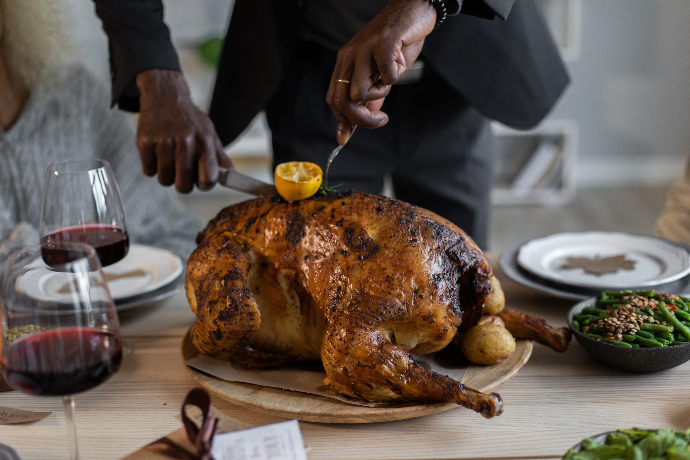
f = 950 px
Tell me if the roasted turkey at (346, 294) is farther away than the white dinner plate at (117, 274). No
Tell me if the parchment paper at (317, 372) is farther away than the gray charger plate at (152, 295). No
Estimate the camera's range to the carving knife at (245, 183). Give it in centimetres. Maybe 113.6 cm.
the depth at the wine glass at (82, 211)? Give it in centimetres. I'd say 100.9 cm.
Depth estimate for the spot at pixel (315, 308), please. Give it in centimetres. 101.3 cm or so.
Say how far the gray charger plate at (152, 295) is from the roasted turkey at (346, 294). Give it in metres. It comes to 0.342 m.
